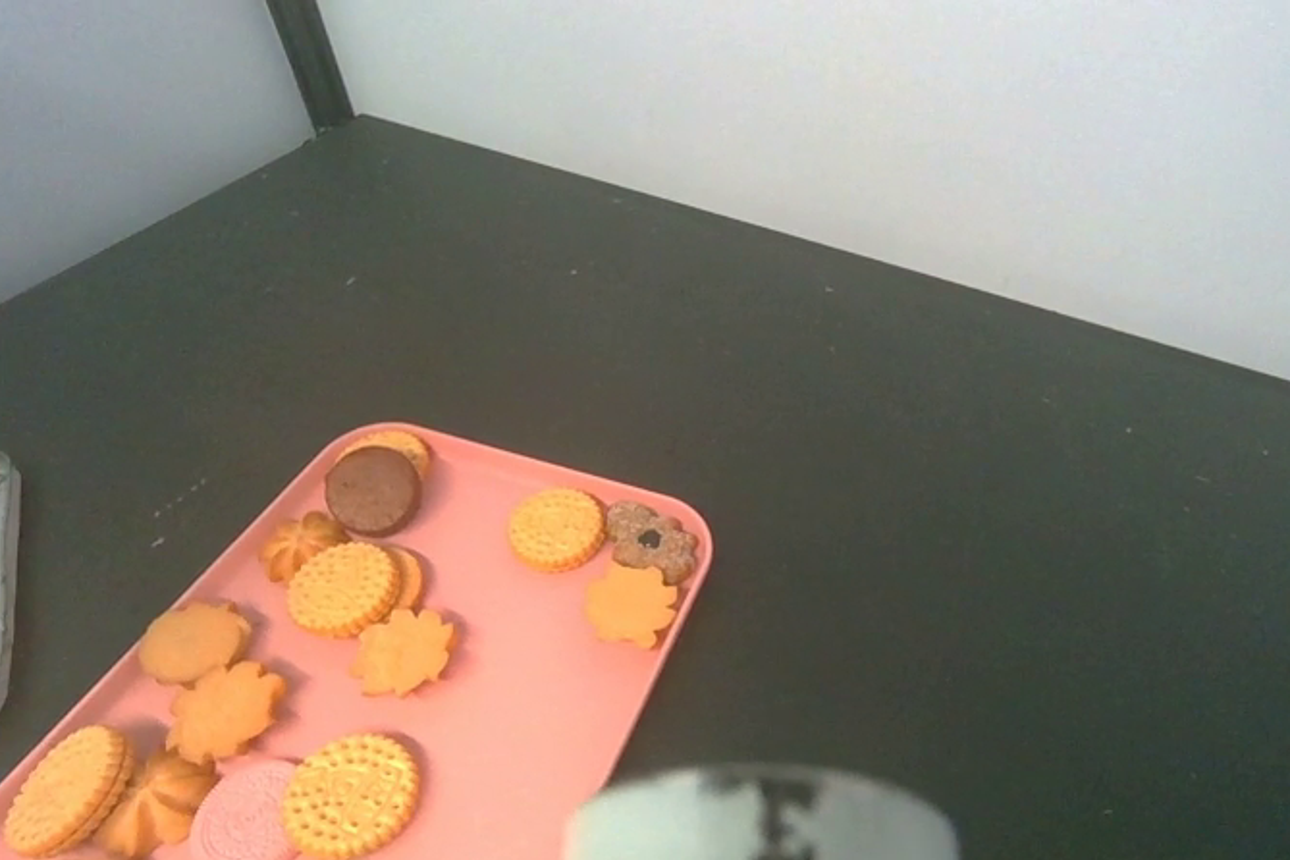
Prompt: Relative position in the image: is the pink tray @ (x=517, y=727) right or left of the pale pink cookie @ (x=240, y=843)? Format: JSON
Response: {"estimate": "right"}

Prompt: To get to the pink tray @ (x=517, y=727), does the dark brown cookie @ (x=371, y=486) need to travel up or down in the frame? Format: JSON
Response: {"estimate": "down"}

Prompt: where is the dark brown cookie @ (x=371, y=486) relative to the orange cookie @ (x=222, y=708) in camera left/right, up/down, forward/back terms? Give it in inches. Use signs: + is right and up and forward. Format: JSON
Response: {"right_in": 1.2, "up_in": 3.5, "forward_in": 2.7}

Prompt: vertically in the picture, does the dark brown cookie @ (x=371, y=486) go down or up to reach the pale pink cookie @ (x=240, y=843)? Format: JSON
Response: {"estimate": "down"}

